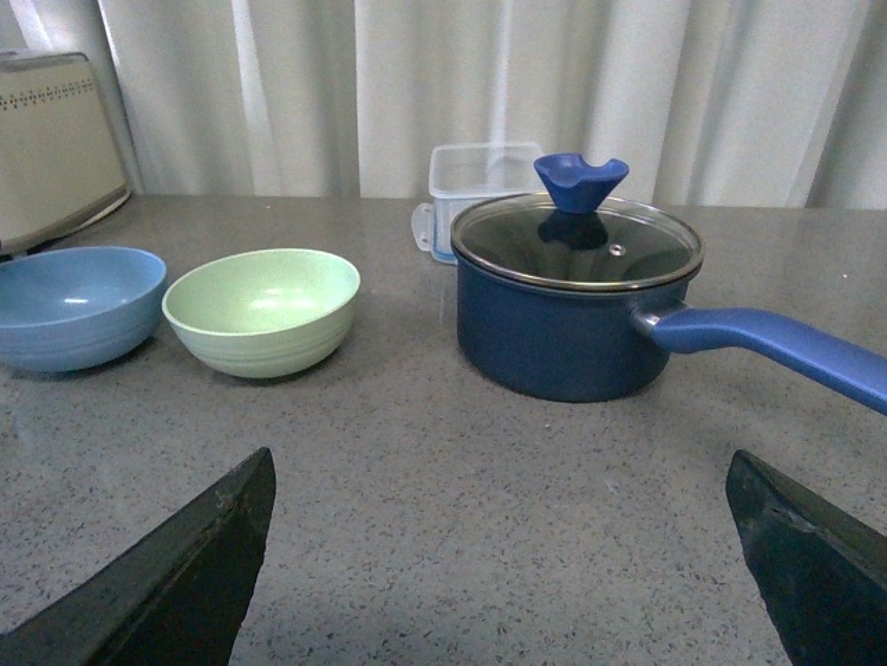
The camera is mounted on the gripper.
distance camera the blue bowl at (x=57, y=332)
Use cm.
34.4
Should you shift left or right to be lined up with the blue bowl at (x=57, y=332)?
left
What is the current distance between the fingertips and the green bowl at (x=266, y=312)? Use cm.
36.9
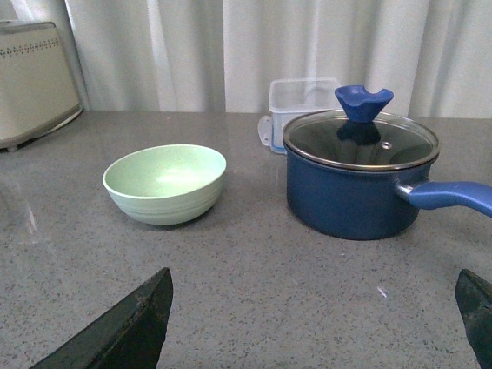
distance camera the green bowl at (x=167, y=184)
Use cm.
43.8
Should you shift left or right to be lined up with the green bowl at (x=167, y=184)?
left
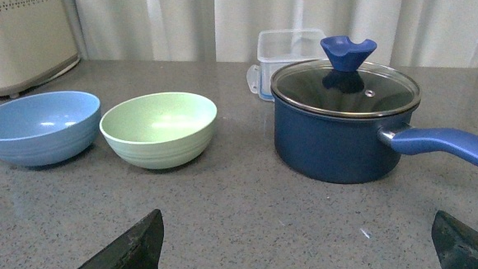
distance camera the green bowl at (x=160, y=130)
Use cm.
43.5
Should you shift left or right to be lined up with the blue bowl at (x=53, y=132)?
left
